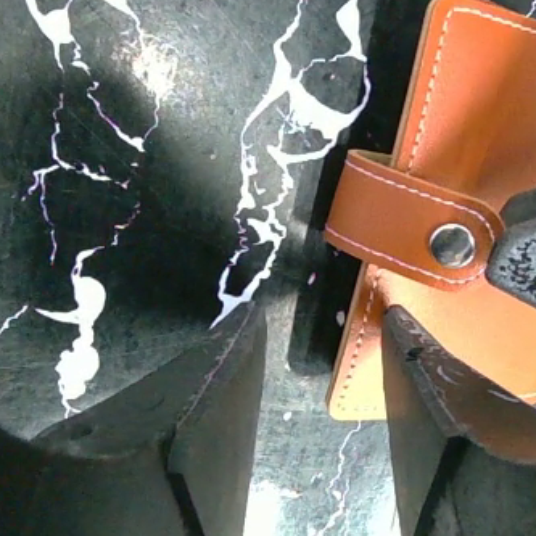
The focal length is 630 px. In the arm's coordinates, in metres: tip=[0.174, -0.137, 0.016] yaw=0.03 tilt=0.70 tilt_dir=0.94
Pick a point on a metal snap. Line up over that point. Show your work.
Metal snap: at (454, 243)
Where the gripper would land: (301, 301)
Gap right in the image ≈ 0.020 m
Gap up in the image ≈ 0.022 m
Image right, in the arm's axes = (cos(yaw), sin(yaw)) = (cos(0.03), sin(0.03)) = (1.000, 0.030)
Image up, in the arm's axes = (-sin(yaw), cos(yaw)) = (-0.030, 1.000)
Move = gap right × image right + gap up × image up = 0.020 × (1.000, 0.030) + 0.022 × (-0.030, 1.000) = (0.019, 0.023) m
Target = tip + move = (0.174, -0.137) + (0.019, 0.023) = (0.193, -0.114) m
Length of the move = √(0.019² + 0.023²) = 0.030 m
Lined up before moving (within 0.02 m)? 0.030 ≥ 0.02, so no
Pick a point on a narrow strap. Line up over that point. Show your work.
Narrow strap: at (390, 218)
Where the gripper would land: (301, 301)
Gap right in the image ≈ 0.011 m
Gap up in the image ≈ 0.027 m
Image right, in the arm's axes = (cos(yaw), sin(yaw)) = (cos(0.03), sin(0.03)) = (1.000, 0.030)
Image up, in the arm's axes = (-sin(yaw), cos(yaw)) = (-0.030, 1.000)
Move = gap right × image right + gap up × image up = 0.011 × (1.000, 0.030) + 0.027 × (-0.030, 1.000) = (0.010, 0.027) m
Target = tip + move = (0.174, -0.137) + (0.010, 0.027) = (0.184, -0.110) m
Length of the move = √(0.010² + 0.027²) = 0.029 m
Lined up before moving (within 0.02 m)? 0.029 ≥ 0.02, so no
